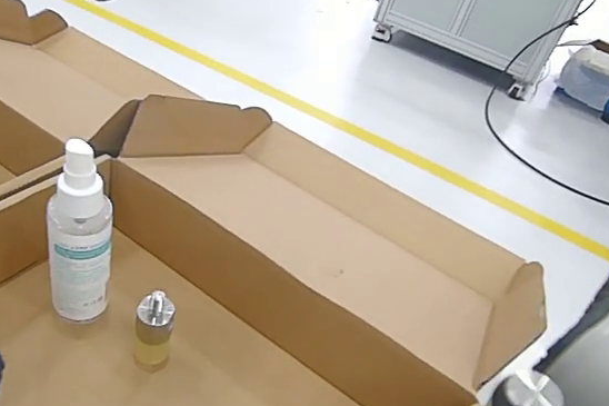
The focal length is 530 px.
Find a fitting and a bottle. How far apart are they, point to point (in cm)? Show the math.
Fitting: pixel (155, 332), depth: about 35.1 cm
Bottle: pixel (81, 254), depth: about 34.6 cm
Offset across the image: about 6.9 cm
Depth offset = 35.1 - 34.6 = 0.5 cm
Distance = sqrt(offset across the image^2 + depth offset^2) = sqrt(6.9^2 + 0.5^2) = 6.9 cm
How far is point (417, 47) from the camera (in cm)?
301.4
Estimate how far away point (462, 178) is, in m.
1.887
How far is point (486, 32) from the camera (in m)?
2.536
